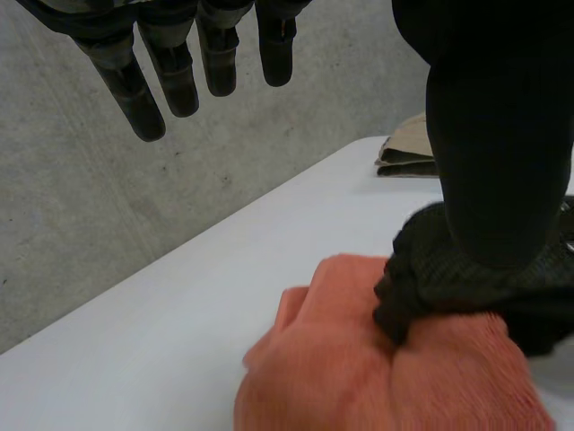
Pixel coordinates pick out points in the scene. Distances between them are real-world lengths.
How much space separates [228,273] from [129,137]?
0.319 meters

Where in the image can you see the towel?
(359, 358)

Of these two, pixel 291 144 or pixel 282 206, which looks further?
pixel 291 144

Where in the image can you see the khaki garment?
(407,153)

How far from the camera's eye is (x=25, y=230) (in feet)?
1.826

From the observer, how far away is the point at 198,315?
461 mm

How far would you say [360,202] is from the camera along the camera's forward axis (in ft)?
1.991

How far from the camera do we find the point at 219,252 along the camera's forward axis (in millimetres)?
617

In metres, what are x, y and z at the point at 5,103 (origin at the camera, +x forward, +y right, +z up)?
(0.523, -0.423, 0.172)

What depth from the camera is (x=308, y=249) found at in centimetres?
52.0

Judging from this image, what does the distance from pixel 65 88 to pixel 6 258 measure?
28.5 cm

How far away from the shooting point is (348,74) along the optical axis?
3.169 ft

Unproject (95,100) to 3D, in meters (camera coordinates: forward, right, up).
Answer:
(0.595, -0.328, 0.202)

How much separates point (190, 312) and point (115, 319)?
5.70 inches

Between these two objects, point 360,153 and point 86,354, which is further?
point 360,153

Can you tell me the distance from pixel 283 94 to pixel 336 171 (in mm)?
229

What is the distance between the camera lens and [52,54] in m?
0.551

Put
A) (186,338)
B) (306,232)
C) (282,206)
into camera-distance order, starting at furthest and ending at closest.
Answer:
(282,206) → (306,232) → (186,338)

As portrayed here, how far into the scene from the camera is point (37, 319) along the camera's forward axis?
0.580m
